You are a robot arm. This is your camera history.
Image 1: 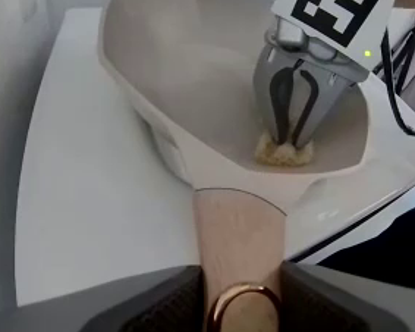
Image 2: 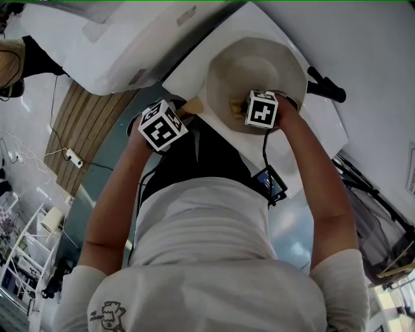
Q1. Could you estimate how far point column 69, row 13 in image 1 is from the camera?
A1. Approximately 28.0 cm

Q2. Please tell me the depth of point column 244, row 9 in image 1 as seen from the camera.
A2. Approximately 29.5 cm

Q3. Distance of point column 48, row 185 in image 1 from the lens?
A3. Approximately 15.5 cm

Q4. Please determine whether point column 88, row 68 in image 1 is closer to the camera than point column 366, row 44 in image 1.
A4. Nope

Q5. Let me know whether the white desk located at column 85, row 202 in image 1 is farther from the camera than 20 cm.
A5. Nope

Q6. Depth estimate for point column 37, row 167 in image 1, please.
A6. Approximately 15.8 cm

